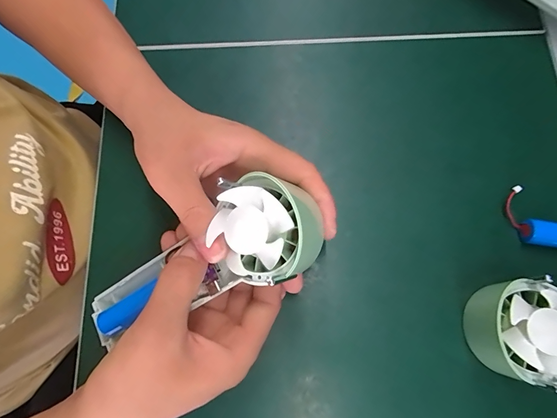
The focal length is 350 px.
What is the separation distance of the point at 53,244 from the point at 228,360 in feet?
0.521

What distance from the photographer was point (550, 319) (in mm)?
209

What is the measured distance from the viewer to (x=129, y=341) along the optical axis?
0.591 feet

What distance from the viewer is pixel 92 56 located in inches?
9.89

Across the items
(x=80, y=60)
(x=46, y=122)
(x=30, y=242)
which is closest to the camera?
(x=30, y=242)

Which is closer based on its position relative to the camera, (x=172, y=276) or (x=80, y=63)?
(x=172, y=276)

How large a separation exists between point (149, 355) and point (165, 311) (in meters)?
0.022

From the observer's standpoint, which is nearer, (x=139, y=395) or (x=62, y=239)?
(x=139, y=395)

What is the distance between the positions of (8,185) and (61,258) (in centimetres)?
6.1

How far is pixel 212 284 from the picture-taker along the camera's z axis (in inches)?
8.40

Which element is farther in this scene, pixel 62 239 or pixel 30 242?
pixel 62 239

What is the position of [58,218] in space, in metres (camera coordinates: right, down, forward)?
(-0.167, 0.008, 0.268)

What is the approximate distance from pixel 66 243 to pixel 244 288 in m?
0.142

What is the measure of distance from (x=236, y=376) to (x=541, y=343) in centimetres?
17.8

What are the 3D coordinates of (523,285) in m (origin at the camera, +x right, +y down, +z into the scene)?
(0.158, 0.049, 0.228)

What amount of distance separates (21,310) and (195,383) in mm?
124

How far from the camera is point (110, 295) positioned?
248 mm

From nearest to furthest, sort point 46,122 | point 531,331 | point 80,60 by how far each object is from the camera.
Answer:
point 531,331 < point 80,60 < point 46,122

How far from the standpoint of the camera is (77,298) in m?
0.288

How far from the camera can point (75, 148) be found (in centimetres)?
31.2

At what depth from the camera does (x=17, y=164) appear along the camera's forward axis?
0.251 meters

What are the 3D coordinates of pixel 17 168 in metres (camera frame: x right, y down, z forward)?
(-0.184, -0.028, 0.249)

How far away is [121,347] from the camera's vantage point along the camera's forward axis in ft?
0.596
